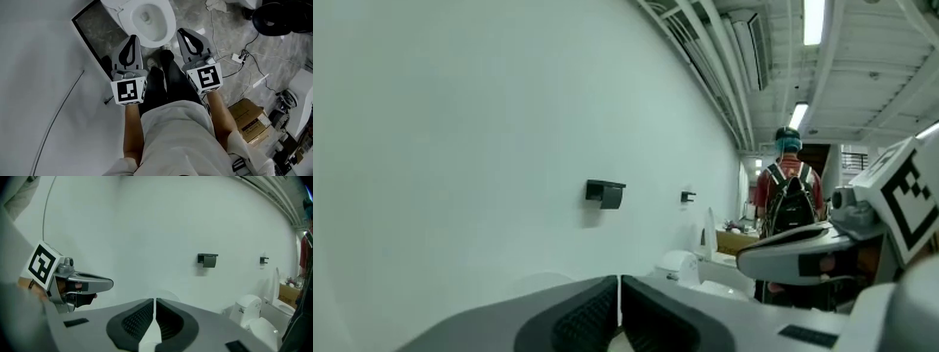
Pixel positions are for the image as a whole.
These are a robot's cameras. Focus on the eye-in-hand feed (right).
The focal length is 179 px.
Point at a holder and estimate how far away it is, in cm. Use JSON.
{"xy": [604, 193], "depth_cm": 79.7}
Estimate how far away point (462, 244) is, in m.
0.468
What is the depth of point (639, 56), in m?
1.066
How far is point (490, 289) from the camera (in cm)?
53.1
